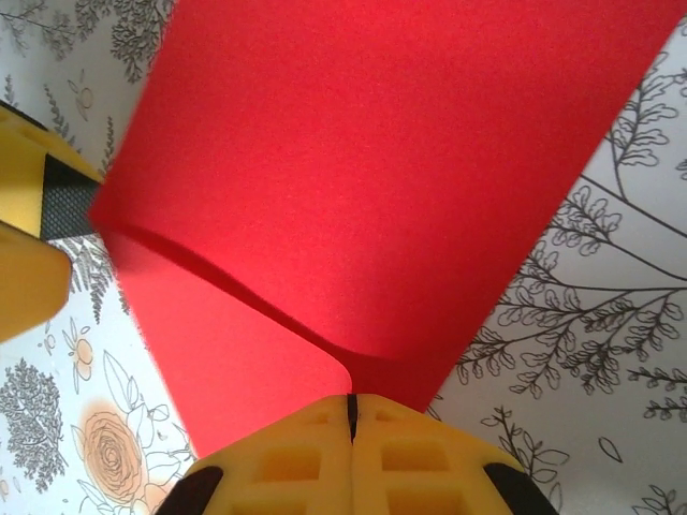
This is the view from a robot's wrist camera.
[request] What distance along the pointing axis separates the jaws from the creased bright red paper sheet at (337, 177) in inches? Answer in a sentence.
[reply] Depth-wise, along the approach, the creased bright red paper sheet lies in front of the fingers by 1.3 inches.
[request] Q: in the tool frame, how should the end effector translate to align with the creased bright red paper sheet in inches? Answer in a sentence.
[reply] The lateral and vertical move bringing the gripper in line with the creased bright red paper sheet is 0.1 inches to the left and 1.8 inches up.
